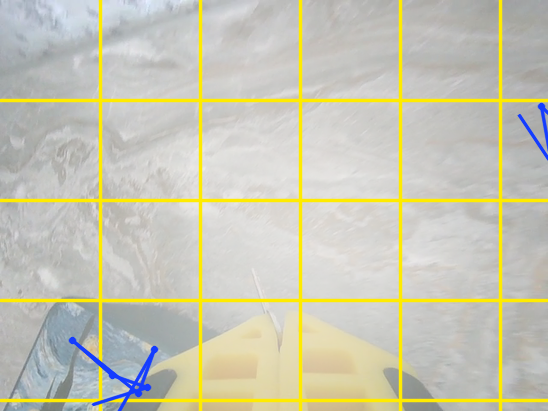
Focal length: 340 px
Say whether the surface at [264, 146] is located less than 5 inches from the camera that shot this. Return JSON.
{"answer": false}
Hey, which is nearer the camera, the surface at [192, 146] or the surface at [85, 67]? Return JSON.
{"answer": "surface at [192, 146]"}
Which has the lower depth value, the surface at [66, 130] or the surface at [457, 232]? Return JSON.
{"answer": "surface at [457, 232]"}
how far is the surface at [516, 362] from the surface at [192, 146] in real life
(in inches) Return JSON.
{"answer_in": 10.1}
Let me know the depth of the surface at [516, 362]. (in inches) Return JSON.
{"answer_in": 6.5}
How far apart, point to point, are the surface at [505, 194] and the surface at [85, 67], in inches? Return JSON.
{"answer_in": 16.3}
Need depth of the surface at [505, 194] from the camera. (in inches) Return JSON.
{"answer_in": 7.5}
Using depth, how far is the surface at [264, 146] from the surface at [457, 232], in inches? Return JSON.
{"answer_in": 5.6}
